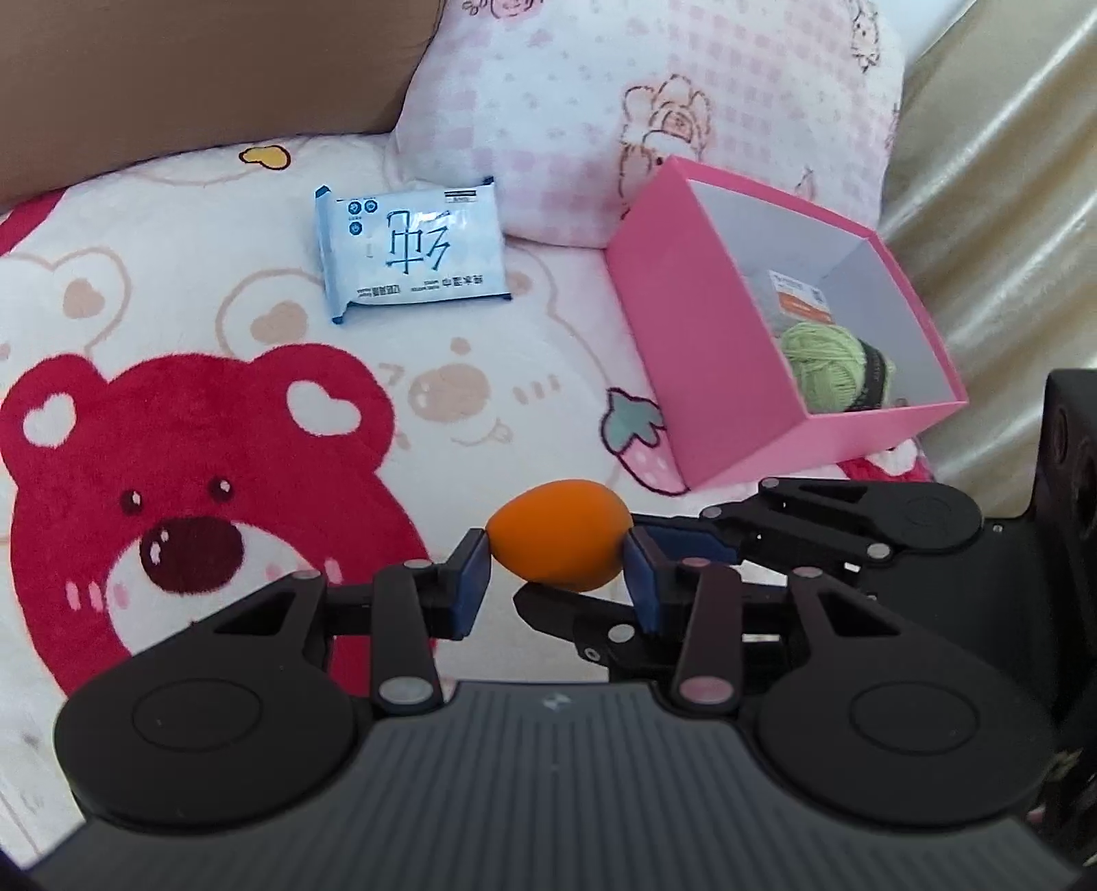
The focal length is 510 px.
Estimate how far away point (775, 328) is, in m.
0.418
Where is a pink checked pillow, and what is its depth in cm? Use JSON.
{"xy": [565, 100], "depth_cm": 30.4}
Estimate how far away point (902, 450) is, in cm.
44.2
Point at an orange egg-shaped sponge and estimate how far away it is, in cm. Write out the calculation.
Pixel: (561, 533)
Edge pixels: (546, 584), (569, 479)
Apparent span = √((569 − 546)² + (584 − 479)²) = 107 px
True span ≈ 3.4 cm
Distance from the camera = focal length × true span ÷ apparent span = 510 × 3.4 ÷ 107 = 16.2 cm
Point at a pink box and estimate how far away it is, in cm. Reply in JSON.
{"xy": [703, 230], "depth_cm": 28.4}
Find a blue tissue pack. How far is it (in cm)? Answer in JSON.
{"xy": [424, 245], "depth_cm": 28.9}
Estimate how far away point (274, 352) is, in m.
0.248
